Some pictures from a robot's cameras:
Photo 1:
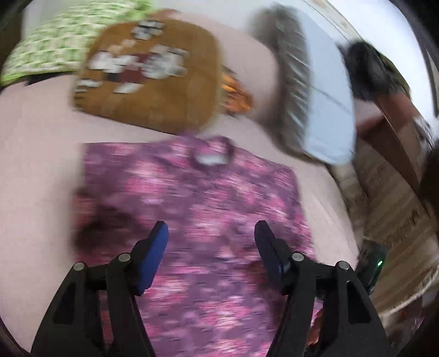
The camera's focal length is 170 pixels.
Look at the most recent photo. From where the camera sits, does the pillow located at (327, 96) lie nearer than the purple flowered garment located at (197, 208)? no
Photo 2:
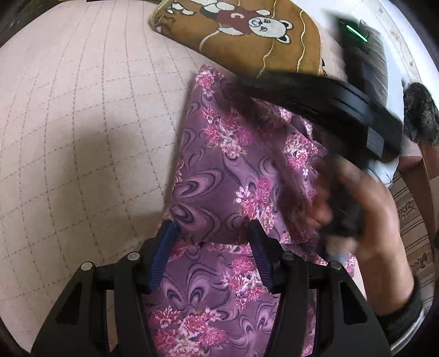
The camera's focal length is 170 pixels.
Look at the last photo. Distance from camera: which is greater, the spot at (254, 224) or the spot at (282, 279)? spot at (254, 224)
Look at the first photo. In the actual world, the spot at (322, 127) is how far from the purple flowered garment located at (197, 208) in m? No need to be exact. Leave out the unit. 0.37
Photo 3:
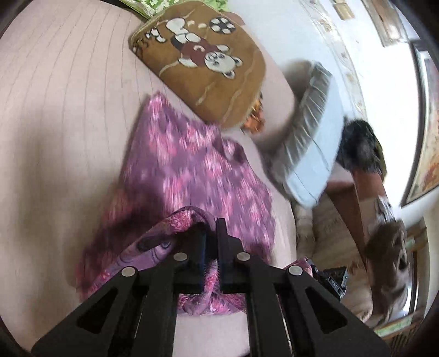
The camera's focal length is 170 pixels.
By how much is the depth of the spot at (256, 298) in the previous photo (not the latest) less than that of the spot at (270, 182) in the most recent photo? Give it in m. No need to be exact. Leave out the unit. 0.42
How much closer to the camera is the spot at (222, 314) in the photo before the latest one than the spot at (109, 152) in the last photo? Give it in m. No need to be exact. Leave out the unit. 0.08
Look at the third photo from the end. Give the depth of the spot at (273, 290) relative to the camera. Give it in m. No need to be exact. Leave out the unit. 0.23
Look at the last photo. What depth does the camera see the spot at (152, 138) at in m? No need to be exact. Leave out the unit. 0.24
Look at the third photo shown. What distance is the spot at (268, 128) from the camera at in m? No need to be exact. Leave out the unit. 0.54
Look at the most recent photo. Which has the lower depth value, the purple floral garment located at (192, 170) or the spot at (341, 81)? purple floral garment located at (192, 170)
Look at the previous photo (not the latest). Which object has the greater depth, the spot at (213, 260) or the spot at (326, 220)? spot at (213, 260)
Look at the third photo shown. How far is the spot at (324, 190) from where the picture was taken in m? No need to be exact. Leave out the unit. 0.75
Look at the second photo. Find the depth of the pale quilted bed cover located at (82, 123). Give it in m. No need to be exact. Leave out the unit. 0.12
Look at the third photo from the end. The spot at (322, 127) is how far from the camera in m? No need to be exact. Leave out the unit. 0.36
